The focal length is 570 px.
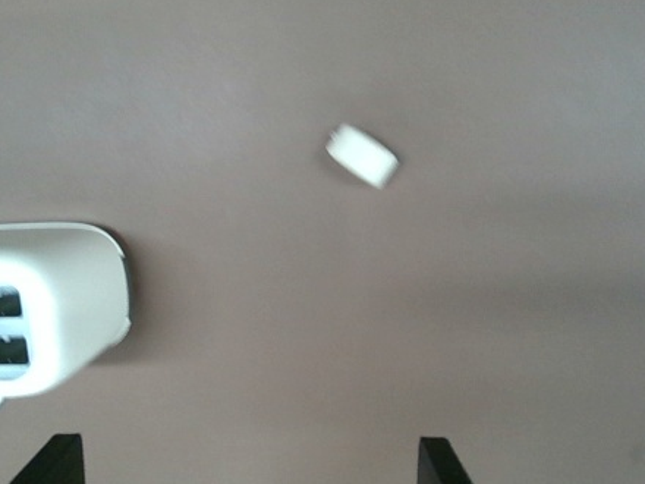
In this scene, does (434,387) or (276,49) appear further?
(434,387)

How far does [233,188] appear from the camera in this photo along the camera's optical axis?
0.585 meters

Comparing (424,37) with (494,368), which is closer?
(424,37)

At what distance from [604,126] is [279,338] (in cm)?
38.4

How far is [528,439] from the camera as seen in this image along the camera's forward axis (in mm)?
615

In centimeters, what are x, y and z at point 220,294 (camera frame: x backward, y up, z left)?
(-60.3, -5.6, 11.0)

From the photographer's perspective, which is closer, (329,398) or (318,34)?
(318,34)

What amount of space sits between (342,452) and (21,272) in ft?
1.262

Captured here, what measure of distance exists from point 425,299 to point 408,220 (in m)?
0.085

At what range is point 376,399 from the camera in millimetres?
615

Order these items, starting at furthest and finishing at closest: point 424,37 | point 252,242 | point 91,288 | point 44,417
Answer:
point 44,417 → point 252,242 → point 424,37 → point 91,288

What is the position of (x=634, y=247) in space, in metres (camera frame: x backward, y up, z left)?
(-0.578, -0.005, -0.307)

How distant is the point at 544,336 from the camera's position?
59.6 cm

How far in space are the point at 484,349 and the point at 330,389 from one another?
167 mm

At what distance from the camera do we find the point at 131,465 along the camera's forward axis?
0.641 meters

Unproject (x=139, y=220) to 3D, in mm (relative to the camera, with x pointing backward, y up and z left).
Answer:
(-594, 23, 194)

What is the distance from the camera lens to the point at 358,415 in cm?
61.9

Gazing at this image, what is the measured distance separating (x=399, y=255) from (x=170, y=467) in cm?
35.6

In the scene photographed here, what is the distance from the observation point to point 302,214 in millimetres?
587

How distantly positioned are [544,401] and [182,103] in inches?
19.18

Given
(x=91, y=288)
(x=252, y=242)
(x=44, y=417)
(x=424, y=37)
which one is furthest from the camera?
(x=44, y=417)

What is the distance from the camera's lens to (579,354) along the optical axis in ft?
1.962

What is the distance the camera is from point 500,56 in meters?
0.555
